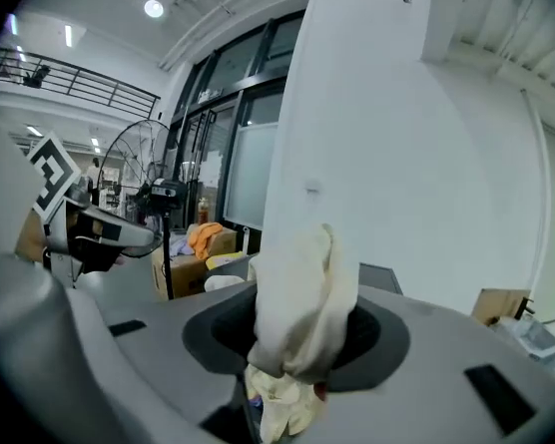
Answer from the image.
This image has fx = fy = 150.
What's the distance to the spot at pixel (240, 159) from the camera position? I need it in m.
1.848
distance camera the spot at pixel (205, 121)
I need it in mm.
2186
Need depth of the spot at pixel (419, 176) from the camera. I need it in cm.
64.6
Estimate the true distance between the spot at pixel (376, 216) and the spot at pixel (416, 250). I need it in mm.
339
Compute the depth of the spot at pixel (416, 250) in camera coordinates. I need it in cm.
68.8
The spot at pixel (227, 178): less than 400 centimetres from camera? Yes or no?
yes
